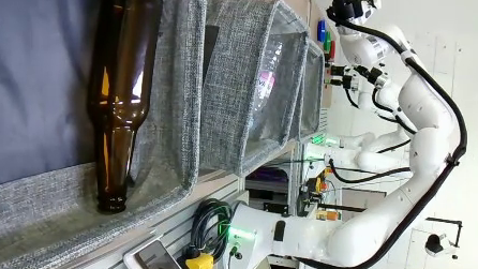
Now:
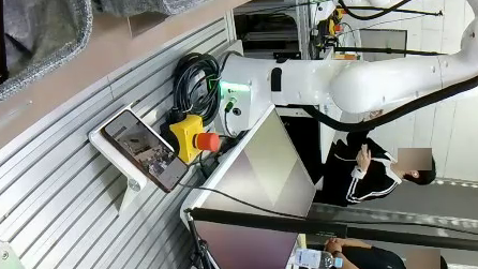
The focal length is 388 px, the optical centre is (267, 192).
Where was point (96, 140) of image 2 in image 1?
[130, 262]
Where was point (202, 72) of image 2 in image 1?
[216, 216]
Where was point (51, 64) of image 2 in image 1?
[172, 203]
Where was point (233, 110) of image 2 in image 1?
[235, 254]
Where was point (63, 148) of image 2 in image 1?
[103, 264]
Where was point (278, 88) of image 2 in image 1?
[280, 238]
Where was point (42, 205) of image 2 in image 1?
out of view
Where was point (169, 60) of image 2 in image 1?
[193, 201]
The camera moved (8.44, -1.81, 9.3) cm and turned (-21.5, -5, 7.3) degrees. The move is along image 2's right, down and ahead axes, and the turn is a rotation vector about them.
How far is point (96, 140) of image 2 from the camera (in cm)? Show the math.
In image 1: (130, 262)
Lens distortion: too large to triangulate
Estimated depth ≈ 54.2 cm
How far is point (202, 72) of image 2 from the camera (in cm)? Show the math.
In image 1: (216, 216)
Lens distortion: too large to triangulate
Estimated depth ≈ 79.0 cm
